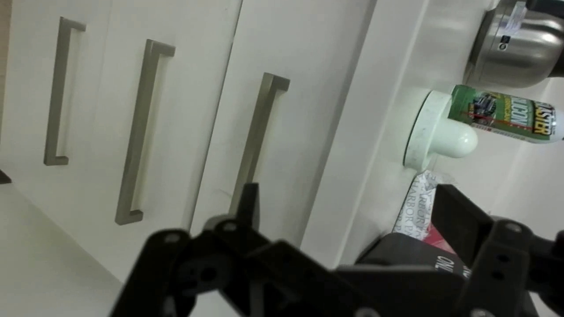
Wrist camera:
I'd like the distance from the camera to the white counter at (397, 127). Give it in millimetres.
Depth: 304 millimetres.

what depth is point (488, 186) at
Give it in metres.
Roughly 0.812 metres.

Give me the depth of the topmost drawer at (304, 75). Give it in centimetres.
About 33.5 centimetres from the camera.

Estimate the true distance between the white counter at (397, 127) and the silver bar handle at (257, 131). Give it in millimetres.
approx 135 millimetres

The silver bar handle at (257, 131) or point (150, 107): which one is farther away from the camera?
I'd go with point (150, 107).

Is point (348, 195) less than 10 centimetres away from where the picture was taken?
No

